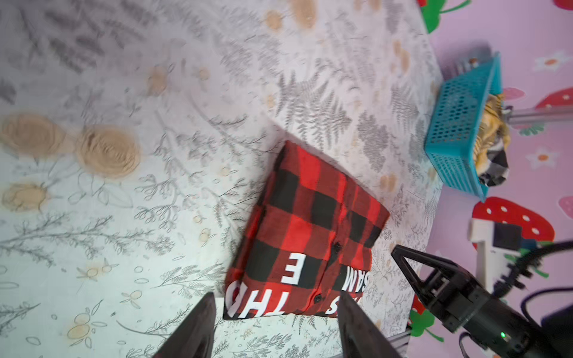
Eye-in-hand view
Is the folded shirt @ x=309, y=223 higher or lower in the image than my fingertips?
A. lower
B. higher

B

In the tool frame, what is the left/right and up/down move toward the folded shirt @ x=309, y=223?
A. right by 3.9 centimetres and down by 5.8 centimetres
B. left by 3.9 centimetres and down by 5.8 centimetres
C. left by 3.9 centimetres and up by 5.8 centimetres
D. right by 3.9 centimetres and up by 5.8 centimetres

A

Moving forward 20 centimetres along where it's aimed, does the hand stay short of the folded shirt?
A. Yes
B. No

B

